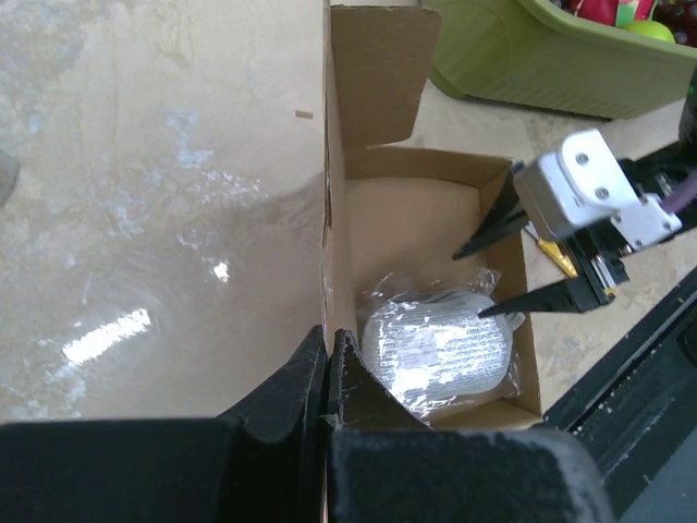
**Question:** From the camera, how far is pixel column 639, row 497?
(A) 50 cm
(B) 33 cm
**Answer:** (A) 50 cm

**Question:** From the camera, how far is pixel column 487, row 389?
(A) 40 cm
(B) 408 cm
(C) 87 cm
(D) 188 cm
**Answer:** (A) 40 cm

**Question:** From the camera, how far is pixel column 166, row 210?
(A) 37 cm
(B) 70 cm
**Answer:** (A) 37 cm

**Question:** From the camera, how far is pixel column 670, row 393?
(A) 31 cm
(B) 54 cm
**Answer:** (B) 54 cm

